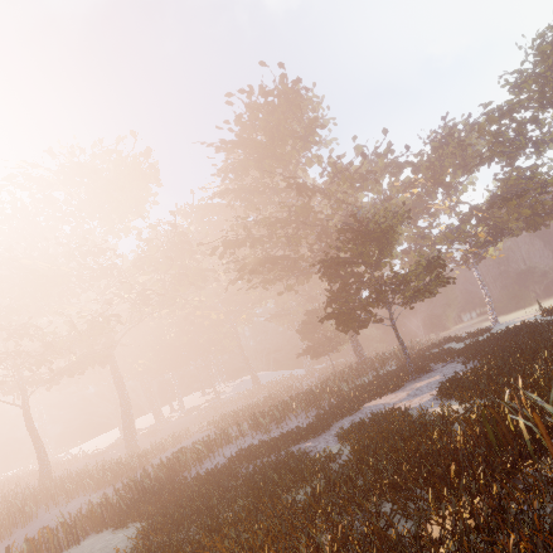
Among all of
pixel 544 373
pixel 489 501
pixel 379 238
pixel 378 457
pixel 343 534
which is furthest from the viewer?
pixel 379 238

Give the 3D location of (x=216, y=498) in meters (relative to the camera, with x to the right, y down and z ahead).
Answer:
(-1.67, 6.38, 11.68)

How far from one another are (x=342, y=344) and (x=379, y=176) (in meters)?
17.5

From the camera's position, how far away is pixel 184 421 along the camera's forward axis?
59753 millimetres

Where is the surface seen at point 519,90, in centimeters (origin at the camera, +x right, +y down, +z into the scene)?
(1750, -1336, 2744)

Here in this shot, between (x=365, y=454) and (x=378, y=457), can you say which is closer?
(x=378, y=457)

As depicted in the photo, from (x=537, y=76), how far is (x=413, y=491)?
3112 centimetres

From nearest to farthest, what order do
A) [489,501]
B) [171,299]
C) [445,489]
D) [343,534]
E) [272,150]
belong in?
[489,501], [445,489], [343,534], [272,150], [171,299]

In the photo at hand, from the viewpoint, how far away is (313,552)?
19.9 feet

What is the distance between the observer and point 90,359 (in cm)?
4277

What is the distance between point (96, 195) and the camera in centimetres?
4883

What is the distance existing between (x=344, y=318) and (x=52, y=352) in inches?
1169

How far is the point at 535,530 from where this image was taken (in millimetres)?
3941

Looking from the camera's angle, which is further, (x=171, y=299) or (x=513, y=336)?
(x=171, y=299)

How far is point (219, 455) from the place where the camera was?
70.2ft

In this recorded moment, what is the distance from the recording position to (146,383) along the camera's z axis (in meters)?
73.5

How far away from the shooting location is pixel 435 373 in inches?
733

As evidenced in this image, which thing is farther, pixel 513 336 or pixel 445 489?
pixel 513 336

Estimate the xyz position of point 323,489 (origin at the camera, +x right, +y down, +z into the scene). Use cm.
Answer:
(107, 473, 875)

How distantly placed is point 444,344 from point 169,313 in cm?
3675

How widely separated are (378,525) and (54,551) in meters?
15.2

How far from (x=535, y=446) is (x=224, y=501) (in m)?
8.31

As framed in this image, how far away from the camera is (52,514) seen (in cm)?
2704
